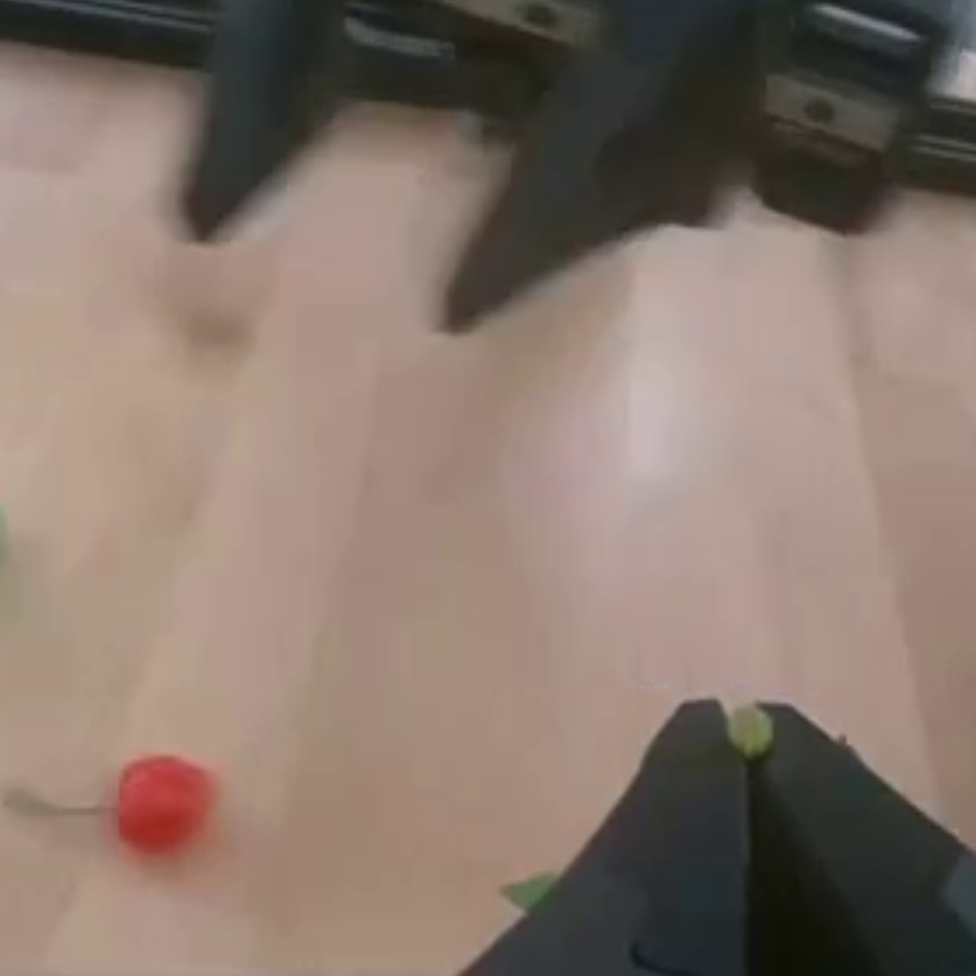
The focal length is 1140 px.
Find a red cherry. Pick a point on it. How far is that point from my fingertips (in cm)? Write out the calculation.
Where the fingertips would meet: at (727, 779), depth ≈ 10.9 cm
Red cherry: at (169, 788), depth ≈ 28.1 cm
Ahead = object depth − fingertip depth = 28.1 − 10.9 = 17.2 cm
Right of the fingertips ≈ -12.2 cm
Down from the fingertips ≈ 3.2 cm
Distance = √(ahead² + right² + down²) = √(17.2² + (-12.2)² + 3.2²) = 21.3 cm
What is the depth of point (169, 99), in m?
0.531
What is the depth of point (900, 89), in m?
0.222
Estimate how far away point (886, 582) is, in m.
0.403
